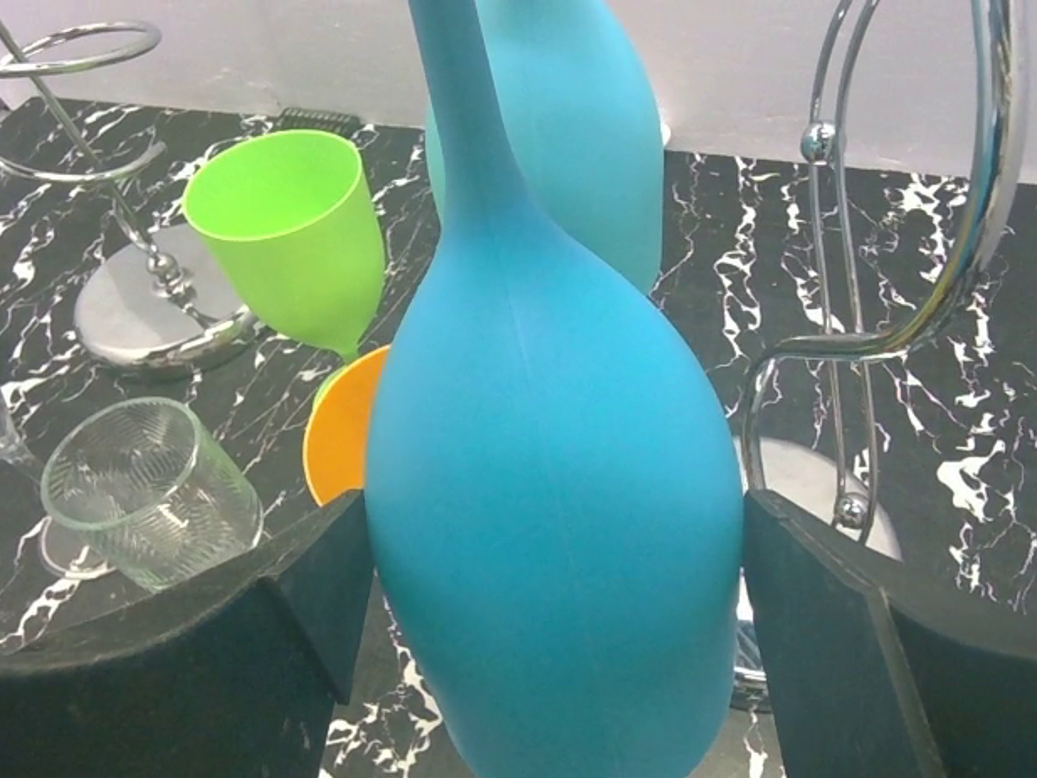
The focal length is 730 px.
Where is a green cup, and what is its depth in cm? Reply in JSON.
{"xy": [279, 244], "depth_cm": 31.5}
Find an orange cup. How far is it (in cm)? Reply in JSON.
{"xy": [335, 437], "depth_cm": 25.8}
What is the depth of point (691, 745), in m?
0.138
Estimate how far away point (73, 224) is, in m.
0.602
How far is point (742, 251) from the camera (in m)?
0.532
